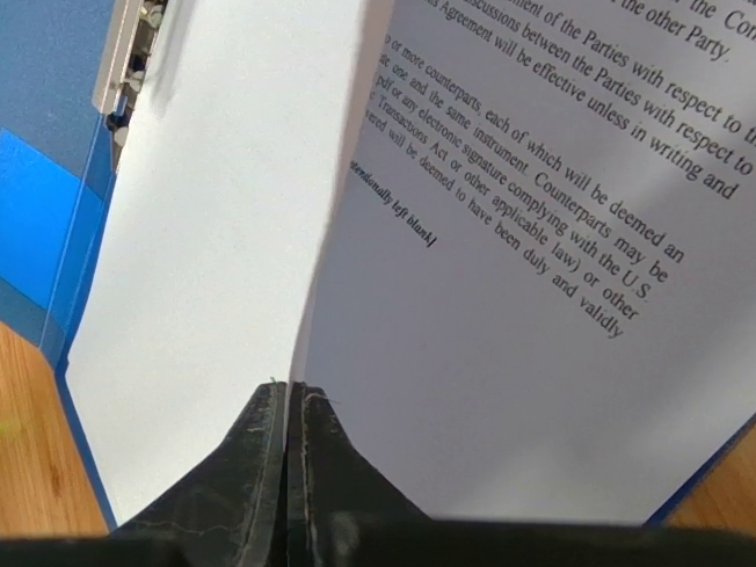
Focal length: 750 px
Give the lateral move that would center the gripper on the white page at x=525, y=416. In mm, please.

49 to the right

Guess how far the white page at x=525, y=416 is from the lens. In mm, please. Digits only.

151

